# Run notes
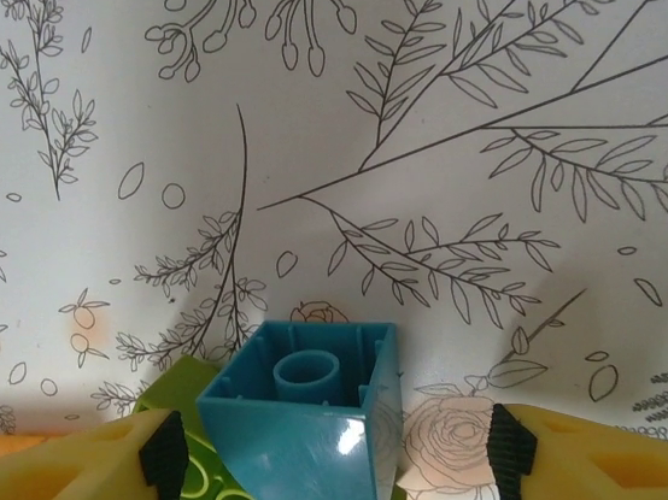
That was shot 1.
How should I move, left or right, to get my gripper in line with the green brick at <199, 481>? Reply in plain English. To bring the tool in line with the green brick at <199, 481>, nudge it left.
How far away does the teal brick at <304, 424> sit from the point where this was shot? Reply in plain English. The teal brick at <304, 424> is at a depth of 7.9 centimetres.
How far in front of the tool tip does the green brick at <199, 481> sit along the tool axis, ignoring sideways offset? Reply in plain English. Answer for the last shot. Projected onto the approach axis, the distance from the fingertips to the green brick at <199, 481> comes to 0.6 centimetres.
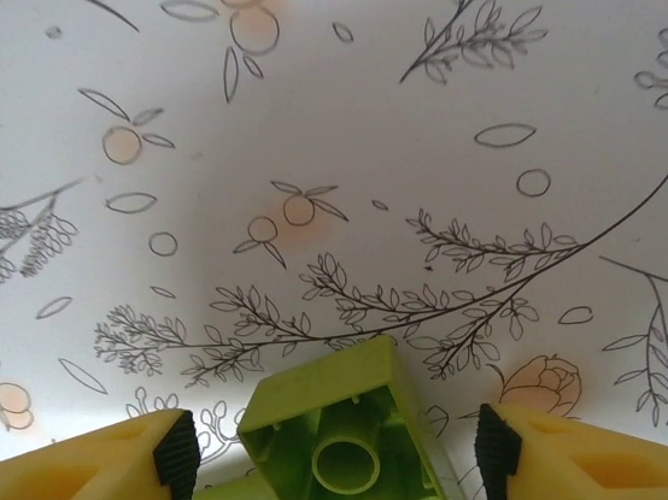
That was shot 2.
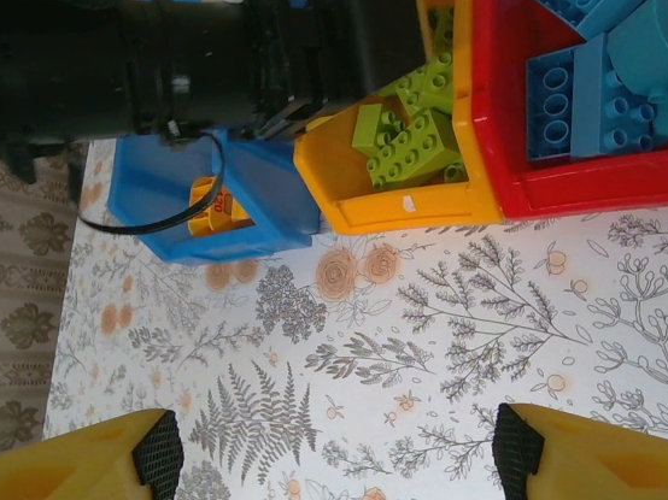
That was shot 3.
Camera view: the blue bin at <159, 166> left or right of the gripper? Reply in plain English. Horizontally, the blue bin at <159, 166> is offset from the gripper to the left.
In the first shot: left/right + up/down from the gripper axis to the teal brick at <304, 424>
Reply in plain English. For the TCP to aim directly at the teal brick at <304, 424>, the required in-plane correction is 0.6 centimetres to the left and 1.1 centimetres up.
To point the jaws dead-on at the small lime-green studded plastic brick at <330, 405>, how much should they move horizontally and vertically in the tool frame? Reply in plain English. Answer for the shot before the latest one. To aim the arm at the small lime-green studded plastic brick at <330, 405>, jog it 0.1 centimetres to the left and 0.4 centimetres up.
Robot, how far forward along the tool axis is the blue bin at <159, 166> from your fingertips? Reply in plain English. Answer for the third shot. The forward distance from the fingertips along the gripper's pointing direction to the blue bin at <159, 166> is 34.2 centimetres.
